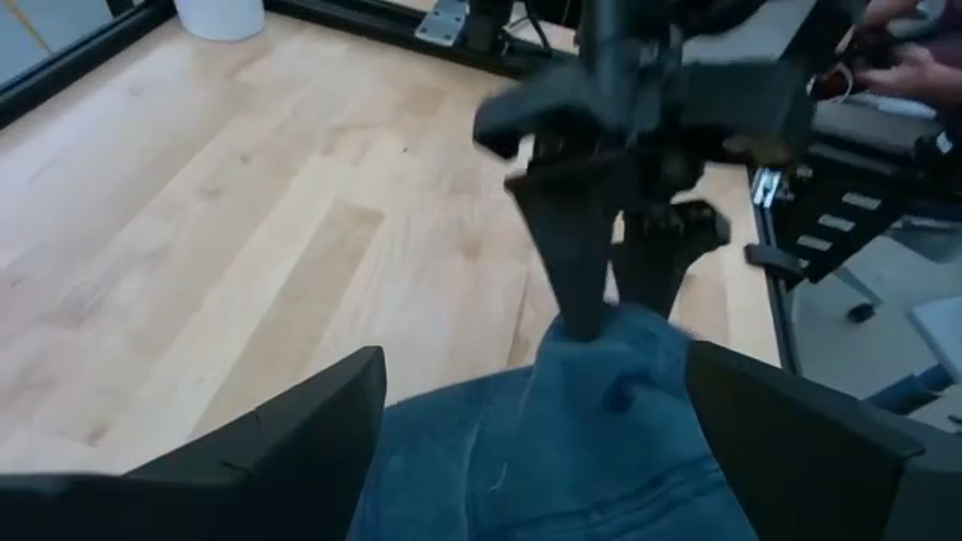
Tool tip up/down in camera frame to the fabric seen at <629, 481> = down
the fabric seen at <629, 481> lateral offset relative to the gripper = right: 4.6 centimetres
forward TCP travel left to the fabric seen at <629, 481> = 5.5 centimetres
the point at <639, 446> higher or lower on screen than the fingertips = lower
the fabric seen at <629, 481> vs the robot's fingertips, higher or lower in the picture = lower
